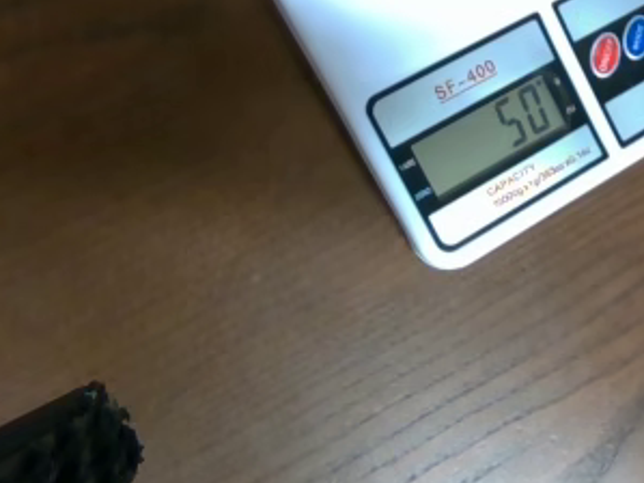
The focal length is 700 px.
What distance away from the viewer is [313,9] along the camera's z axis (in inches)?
8.46

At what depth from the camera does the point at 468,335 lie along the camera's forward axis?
23.5 cm

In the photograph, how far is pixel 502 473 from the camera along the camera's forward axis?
0.765 feet

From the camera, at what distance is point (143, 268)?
0.232 metres

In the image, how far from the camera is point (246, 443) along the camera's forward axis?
0.757 feet

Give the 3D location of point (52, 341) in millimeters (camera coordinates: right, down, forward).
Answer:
(-77, 29, 230)

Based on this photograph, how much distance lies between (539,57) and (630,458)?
143 mm

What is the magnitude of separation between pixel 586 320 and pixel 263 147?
0.412ft

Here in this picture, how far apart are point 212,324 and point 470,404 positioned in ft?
0.287

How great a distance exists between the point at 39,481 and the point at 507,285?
0.576 feet

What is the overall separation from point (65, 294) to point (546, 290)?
153 mm

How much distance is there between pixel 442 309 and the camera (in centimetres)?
23.5

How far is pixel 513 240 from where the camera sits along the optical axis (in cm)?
23.7

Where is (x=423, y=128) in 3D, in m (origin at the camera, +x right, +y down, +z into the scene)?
(0.032, -0.035, 0.217)

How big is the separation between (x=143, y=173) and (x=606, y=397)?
172 millimetres

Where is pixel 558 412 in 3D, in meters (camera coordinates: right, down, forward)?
(0.082, 0.060, 0.235)

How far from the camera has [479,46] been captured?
0.714 feet

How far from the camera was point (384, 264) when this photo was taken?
23.5 centimetres
